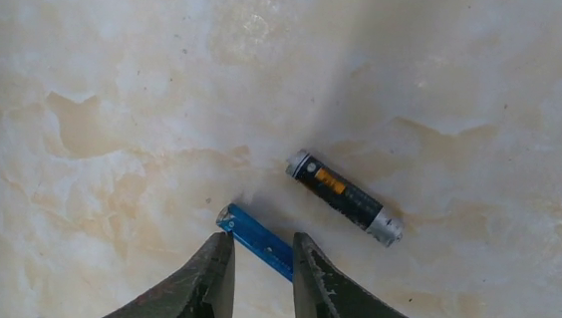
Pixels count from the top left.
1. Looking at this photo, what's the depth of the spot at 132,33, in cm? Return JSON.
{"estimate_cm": 17}
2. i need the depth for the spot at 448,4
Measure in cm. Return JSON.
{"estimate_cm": 12}
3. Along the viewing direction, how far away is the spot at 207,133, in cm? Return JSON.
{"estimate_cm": 16}
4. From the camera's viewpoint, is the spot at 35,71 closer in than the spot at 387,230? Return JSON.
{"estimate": false}
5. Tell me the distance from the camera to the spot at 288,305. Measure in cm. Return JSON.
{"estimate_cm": 17}
